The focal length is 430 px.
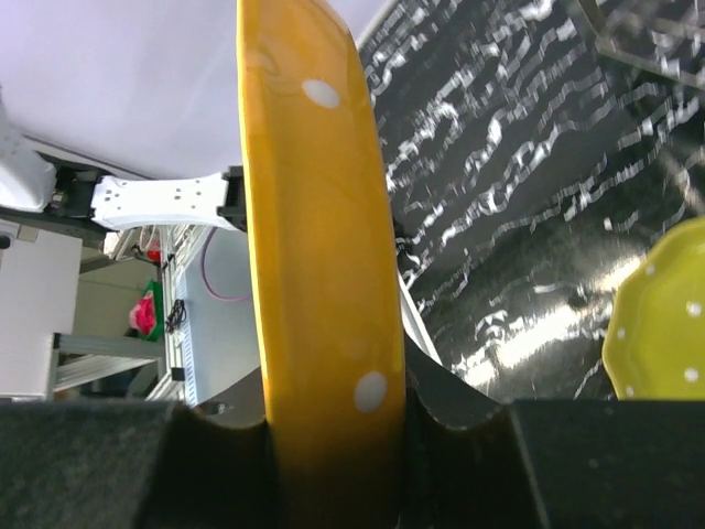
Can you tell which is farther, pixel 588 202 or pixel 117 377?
pixel 117 377

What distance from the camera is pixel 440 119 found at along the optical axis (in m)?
0.51

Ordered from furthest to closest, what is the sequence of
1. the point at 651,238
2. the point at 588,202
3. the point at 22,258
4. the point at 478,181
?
the point at 22,258
the point at 478,181
the point at 588,202
the point at 651,238

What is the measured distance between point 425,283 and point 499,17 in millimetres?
309

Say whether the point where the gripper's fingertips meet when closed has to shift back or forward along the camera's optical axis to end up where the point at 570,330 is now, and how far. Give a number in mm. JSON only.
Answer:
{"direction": "forward", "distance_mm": 202}

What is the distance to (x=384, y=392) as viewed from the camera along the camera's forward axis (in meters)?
0.07

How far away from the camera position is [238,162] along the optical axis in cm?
87.7

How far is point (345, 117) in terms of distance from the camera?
7.0 cm

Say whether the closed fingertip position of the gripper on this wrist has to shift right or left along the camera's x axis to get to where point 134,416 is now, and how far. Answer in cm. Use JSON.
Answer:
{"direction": "left", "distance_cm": 1.9}

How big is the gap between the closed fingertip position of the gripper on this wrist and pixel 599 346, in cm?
26.7

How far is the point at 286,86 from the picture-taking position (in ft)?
0.22

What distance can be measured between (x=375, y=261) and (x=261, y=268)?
18 mm

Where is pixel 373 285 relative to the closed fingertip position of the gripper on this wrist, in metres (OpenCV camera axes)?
(0.004, -0.017, -0.081)

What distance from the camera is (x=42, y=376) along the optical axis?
2.22 m

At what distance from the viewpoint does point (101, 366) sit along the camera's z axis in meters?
2.48

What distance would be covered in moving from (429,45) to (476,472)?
0.59m

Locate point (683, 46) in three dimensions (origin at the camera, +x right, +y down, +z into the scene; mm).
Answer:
(257, -175, 336)

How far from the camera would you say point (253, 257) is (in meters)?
0.07

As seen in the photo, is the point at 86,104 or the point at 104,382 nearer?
the point at 86,104

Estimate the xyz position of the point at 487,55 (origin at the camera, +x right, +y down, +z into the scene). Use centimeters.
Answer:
(14.6, -23.8, 47.7)

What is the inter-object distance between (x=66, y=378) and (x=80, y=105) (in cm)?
225.1

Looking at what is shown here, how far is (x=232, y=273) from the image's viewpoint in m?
0.81

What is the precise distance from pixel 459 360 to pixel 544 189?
180 mm

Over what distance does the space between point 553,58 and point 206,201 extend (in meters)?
0.41

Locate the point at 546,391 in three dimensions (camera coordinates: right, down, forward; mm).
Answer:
(157, 101, 354)

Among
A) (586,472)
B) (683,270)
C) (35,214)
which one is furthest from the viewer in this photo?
(35,214)

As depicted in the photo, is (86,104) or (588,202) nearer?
(588,202)
